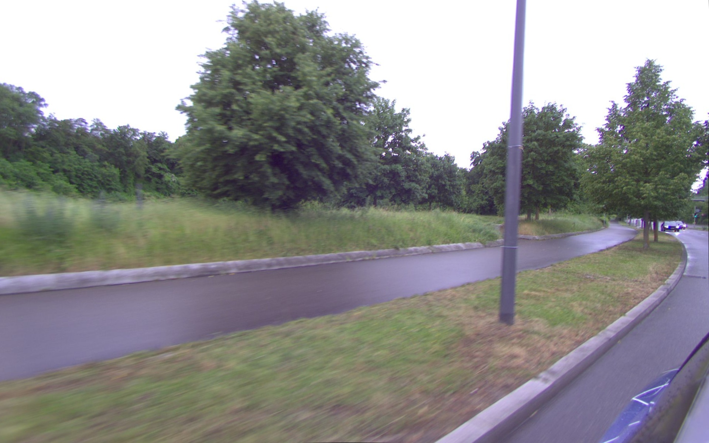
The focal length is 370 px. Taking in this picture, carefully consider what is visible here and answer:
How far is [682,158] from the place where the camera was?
1532 centimetres

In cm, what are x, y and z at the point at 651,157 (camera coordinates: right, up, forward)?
(1275, 245, 1547)

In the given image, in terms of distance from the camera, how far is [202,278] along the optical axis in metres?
6.99

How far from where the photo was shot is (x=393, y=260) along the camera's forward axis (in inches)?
404

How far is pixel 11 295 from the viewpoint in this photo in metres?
5.33

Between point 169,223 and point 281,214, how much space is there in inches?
139

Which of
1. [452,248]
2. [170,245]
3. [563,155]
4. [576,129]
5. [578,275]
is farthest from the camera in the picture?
[563,155]

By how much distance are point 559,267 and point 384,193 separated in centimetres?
1795

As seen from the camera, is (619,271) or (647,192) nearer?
(619,271)

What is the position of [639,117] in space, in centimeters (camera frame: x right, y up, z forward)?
(1324, 439, 1673)

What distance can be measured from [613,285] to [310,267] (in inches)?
253

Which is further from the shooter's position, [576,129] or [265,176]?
[576,129]

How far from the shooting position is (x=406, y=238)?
12371mm

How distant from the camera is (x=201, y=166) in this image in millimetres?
11683

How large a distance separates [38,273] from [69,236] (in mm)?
952

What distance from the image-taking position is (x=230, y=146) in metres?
9.26

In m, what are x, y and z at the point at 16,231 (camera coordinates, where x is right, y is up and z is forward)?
(-5.85, -0.24, 6.43)

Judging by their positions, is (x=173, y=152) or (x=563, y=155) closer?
(x=173, y=152)

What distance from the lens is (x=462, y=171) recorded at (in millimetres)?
44355

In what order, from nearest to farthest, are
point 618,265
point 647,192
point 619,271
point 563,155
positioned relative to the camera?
point 619,271
point 618,265
point 647,192
point 563,155

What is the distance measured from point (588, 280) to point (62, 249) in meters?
10.4

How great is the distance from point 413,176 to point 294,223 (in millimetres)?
18533

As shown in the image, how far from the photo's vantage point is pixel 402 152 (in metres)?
27.1
